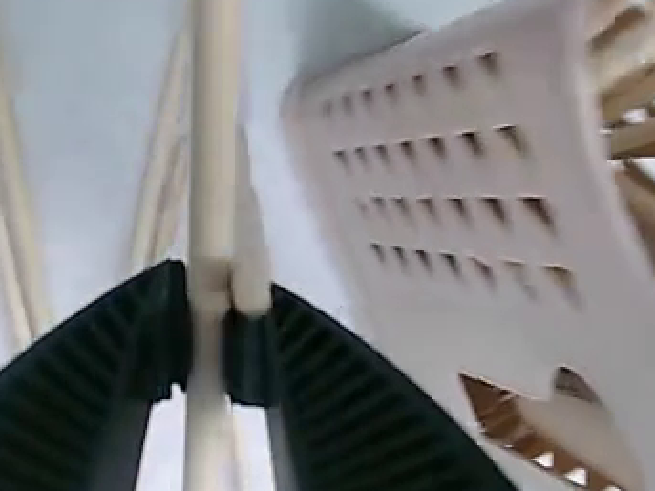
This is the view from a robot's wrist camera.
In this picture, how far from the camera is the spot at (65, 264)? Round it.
27 centimeters.

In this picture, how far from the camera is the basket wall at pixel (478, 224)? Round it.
21 centimeters.

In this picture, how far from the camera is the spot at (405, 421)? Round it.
10 centimeters.

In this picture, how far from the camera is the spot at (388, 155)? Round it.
24 centimeters.

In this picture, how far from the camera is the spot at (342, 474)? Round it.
10 centimeters.

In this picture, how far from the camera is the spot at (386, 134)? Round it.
24 centimeters.

